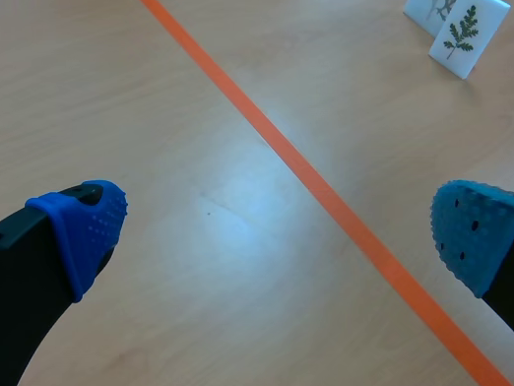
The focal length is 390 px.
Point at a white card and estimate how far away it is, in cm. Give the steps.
Position in the image: (476, 17)
Endpoints: (446, 18), (488, 43)
Size in pixels = sqrt((488 - 446)^2 + (43 - 18)^2) = 49 px
True size ≈ 5.5 cm
Distance = focal length * true size / size in pixels = 390 * 5.5 / 49 = 43.8 cm
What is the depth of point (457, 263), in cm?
9.9
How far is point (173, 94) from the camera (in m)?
0.423
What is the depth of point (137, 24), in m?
0.493
